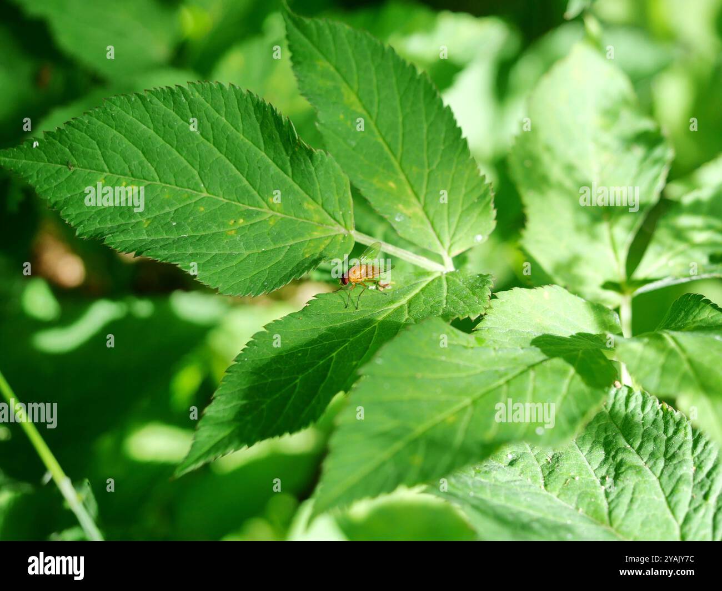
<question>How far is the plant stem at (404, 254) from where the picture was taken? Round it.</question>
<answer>16 centimeters.</answer>
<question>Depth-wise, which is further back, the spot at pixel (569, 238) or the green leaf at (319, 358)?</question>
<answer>The spot at pixel (569, 238).</answer>
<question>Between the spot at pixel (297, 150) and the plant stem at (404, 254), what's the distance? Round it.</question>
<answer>3 centimeters.</answer>
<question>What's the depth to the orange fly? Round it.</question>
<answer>16 centimeters.</answer>
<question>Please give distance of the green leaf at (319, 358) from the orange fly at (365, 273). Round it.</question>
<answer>2 centimeters.</answer>
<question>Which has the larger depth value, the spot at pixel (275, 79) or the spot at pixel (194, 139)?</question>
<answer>The spot at pixel (275, 79).</answer>
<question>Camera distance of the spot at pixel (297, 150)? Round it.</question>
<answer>15 centimeters.</answer>
